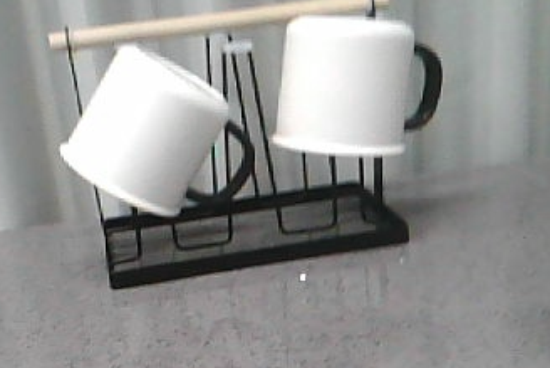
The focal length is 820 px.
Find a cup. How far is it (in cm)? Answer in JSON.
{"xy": [150, 126], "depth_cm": 53.4}
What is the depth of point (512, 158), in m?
0.807
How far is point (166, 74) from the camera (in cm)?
52.7
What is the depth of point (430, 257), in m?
0.596
